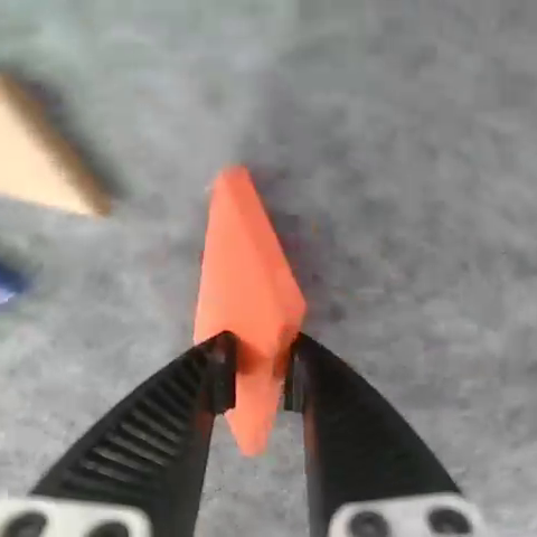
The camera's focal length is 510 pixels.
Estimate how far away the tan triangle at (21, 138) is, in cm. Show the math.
Real span ≈ 2.1 cm
Endpoints: (7, 195), (31, 99)
Span in pixels = √((31 − 7)² + (195 − 99)²) = 99 px
Distance from the camera = focal length × real span ÷ span in pixels = 510 × 2.1 ÷ 99 = 10.8 cm
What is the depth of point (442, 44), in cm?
9.5
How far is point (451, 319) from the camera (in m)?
0.125
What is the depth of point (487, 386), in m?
0.134
